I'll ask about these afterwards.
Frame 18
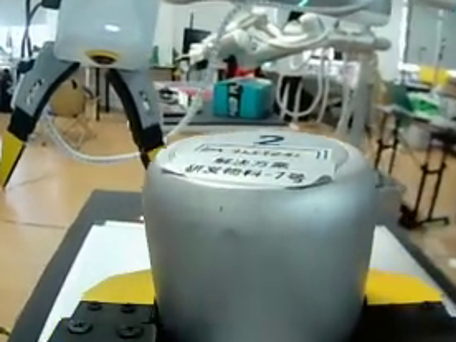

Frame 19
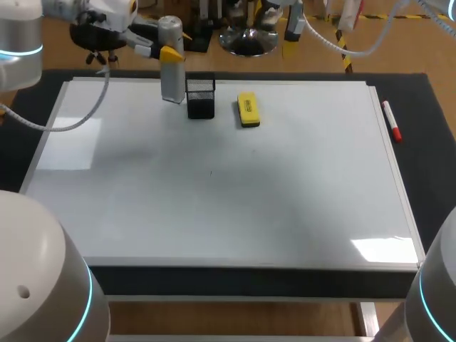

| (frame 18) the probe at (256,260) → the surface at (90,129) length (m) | 4.3 |
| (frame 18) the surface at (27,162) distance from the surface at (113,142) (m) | 1.0 |
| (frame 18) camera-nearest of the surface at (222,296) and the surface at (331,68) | surface at (222,296) |
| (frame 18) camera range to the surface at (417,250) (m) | 0.6 |
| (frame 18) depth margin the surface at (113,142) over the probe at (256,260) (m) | 3.6 |
